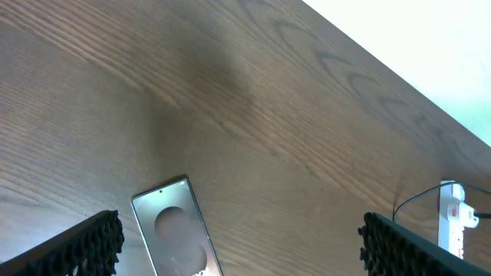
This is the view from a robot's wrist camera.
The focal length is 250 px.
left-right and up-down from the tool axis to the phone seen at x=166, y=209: Left by 4.4 inches / down by 6.5 inches.
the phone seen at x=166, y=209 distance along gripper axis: 7.6 inches.
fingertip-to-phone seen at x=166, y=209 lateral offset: Left by 4.4 inches.
